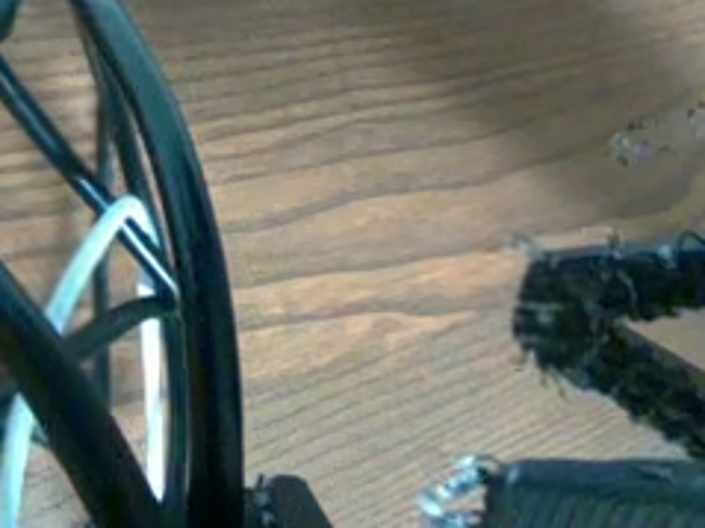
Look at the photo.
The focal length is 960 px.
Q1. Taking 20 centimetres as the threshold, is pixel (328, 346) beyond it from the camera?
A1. Yes

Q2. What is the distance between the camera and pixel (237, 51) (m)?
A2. Looks like 0.319 metres.

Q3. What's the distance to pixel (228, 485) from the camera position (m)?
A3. 0.089 metres or so.

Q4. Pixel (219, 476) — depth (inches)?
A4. Its depth is about 3.5 inches.

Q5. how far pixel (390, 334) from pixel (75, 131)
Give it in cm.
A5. 13.1 centimetres

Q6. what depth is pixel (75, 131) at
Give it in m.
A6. 0.282 metres, roughly.

